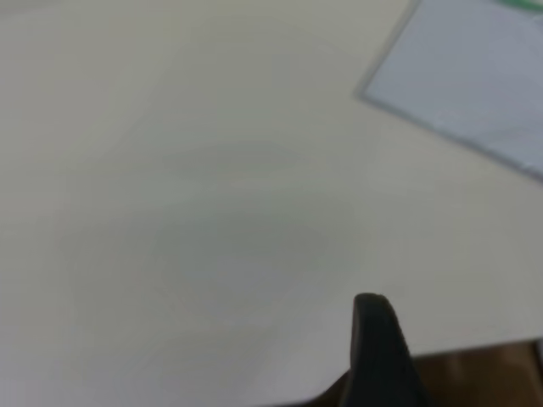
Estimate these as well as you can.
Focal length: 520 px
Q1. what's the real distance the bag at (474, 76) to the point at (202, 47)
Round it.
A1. 31 cm

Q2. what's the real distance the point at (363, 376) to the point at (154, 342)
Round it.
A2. 41 cm

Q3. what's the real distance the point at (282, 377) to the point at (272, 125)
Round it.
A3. 27 cm

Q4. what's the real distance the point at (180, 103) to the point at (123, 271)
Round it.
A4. 20 cm

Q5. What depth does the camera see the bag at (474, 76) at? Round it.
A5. 59 cm

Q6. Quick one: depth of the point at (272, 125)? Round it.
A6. 57 cm

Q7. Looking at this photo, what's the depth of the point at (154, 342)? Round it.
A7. 47 cm

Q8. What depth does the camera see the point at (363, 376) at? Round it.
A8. 9 cm

